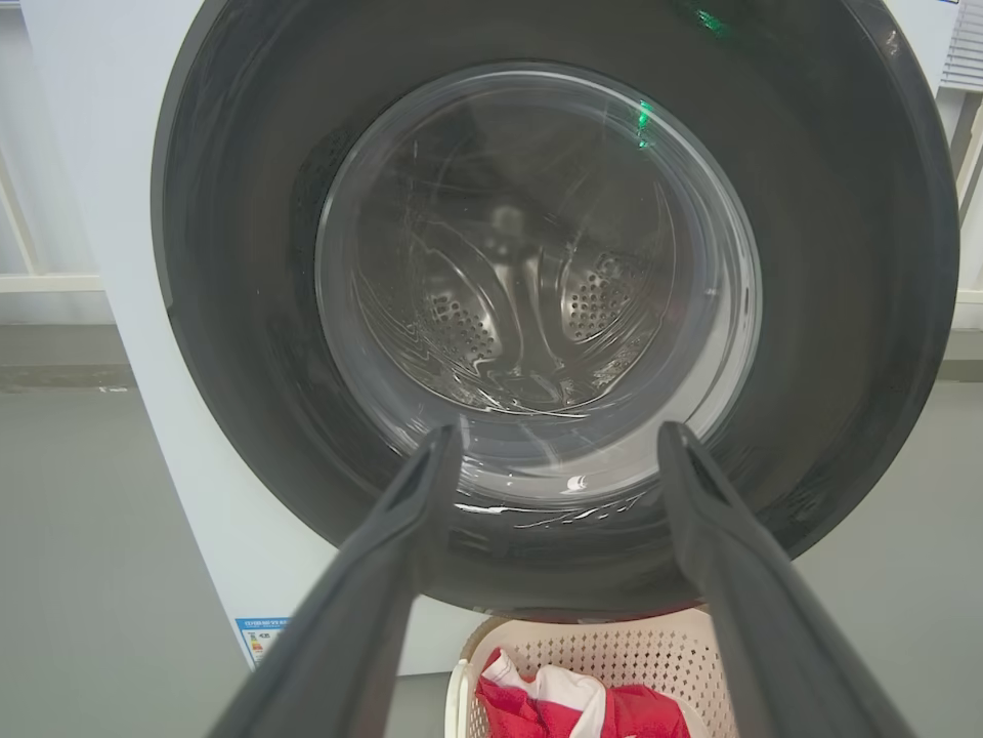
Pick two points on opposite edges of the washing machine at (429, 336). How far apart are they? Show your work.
Actual size ≈ 57.0 cm
Opposite edges: (122, 336), (945, 336)
Size in pixels = 945 - 122 = 823 px
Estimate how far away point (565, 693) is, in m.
0.51
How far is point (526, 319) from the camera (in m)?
0.44
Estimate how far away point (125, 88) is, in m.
0.30
